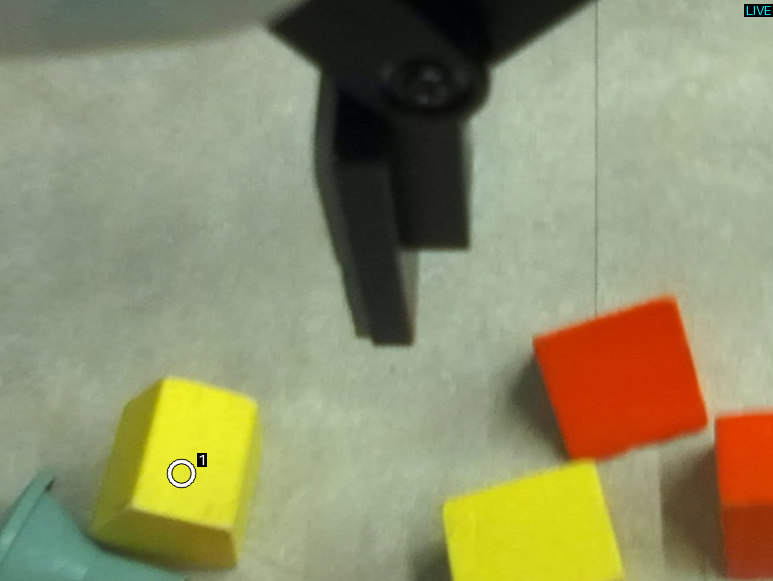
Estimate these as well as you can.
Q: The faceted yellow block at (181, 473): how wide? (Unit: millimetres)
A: 41
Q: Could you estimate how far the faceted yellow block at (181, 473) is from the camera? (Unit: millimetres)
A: 314
